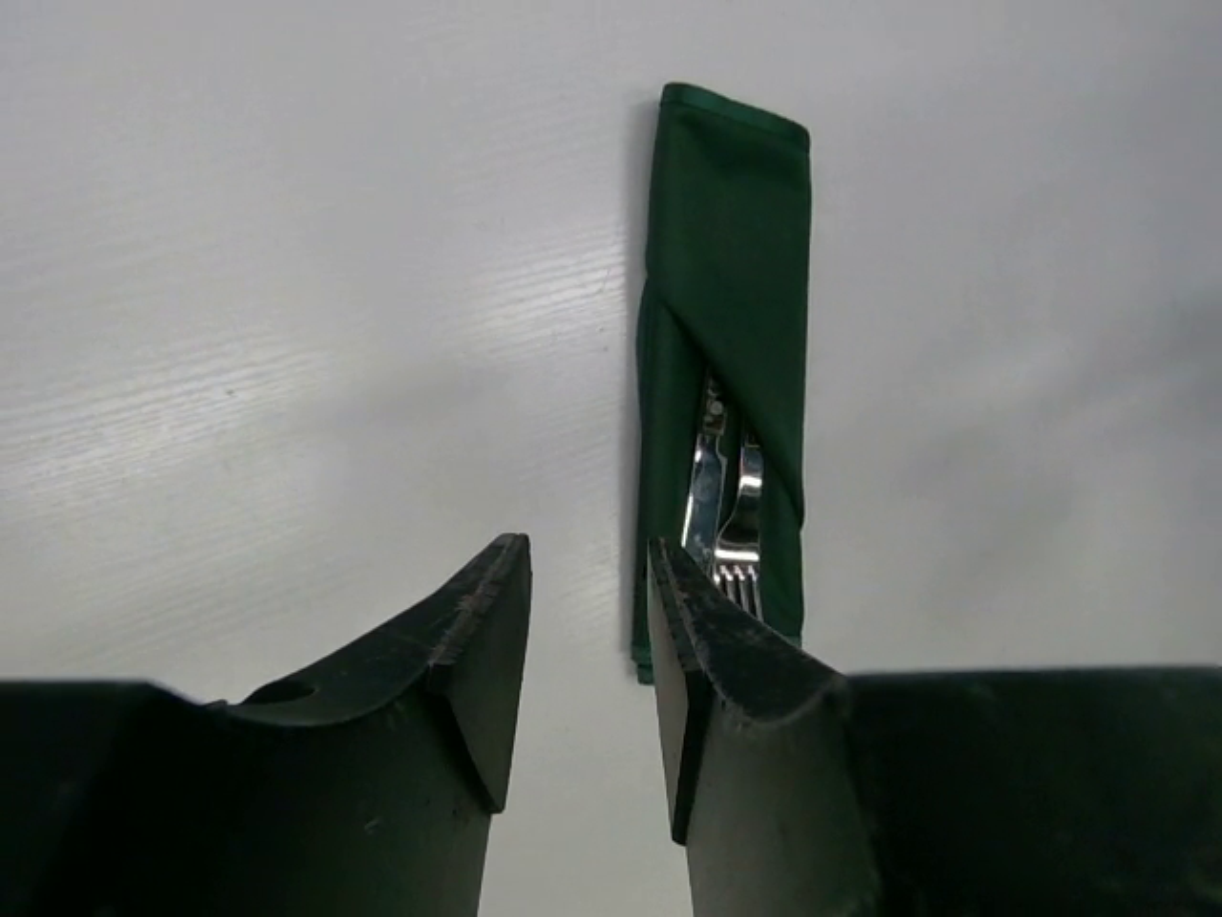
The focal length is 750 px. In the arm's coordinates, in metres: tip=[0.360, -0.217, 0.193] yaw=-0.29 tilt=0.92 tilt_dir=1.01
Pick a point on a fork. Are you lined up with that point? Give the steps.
Fork: at (736, 549)
Going straight down, the gripper lands at: (467, 500)
Offset right in the image ≈ 0.123 m
Offset up in the image ≈ -0.026 m
Image right, in the arm's axes = (cos(yaw), sin(yaw)) = (cos(-0.29), sin(-0.29)) = (0.958, -0.286)
Image up, in the arm's axes = (-sin(yaw), cos(yaw)) = (0.286, 0.958)
Move = offset right * image right + offset up * image up = 0.123 * (0.958, -0.286) + (-0.026) * (0.286, 0.958) = (0.110, -0.060) m
Goal = tip + move = (0.360, -0.217) + (0.110, -0.060) = (0.470, -0.277) m
Length of the move = sqrt(0.110^2 + (-0.060)^2) = 0.125 m
Lined up (within 0.02 m)? 0.125 >= 0.02, so no
